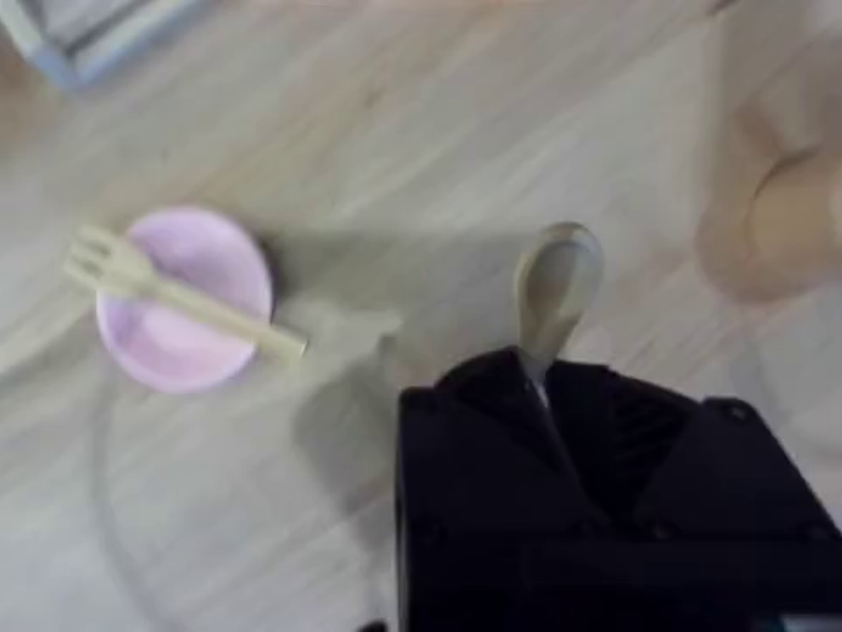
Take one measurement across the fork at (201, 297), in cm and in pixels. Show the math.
True size ≈ 11.7 cm
Endpoints: (71, 249), (306, 337)
Size in the image = √((306 - 71)² + (337 - 249)²) = 251 px
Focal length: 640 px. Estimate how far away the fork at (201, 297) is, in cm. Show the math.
Depth = focal length · true size / size in the image = 640 · 11.7 / 251 = 29.8 cm
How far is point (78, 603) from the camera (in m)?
0.30
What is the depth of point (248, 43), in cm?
30.1
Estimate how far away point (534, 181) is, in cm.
30.5
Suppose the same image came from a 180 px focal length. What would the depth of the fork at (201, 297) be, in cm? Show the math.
Depth = focal length · true size / size in the image = 180 · 11.7 / 251 = 8.4 cm
